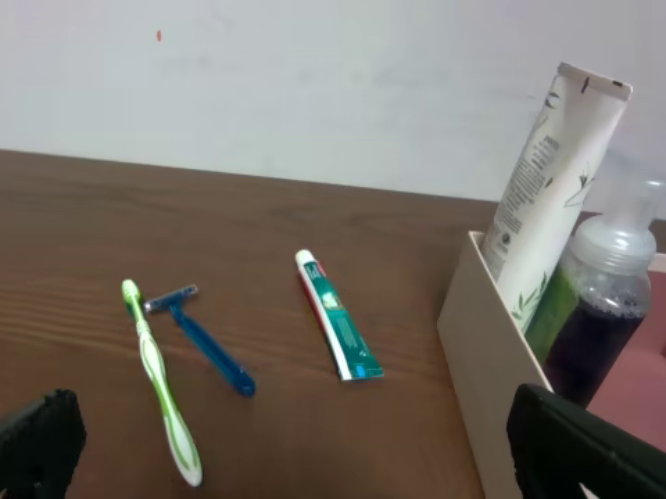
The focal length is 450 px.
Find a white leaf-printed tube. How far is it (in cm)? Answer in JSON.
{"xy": [584, 103], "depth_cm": 24.3}
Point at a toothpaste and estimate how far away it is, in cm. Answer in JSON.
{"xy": [357, 365], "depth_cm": 32.2}
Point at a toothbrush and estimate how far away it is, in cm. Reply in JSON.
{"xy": [181, 444], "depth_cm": 25.5}
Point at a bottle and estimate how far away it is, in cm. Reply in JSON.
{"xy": [594, 305], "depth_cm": 26.8}
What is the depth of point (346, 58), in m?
0.532
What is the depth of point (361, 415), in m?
0.297
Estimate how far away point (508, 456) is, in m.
0.234
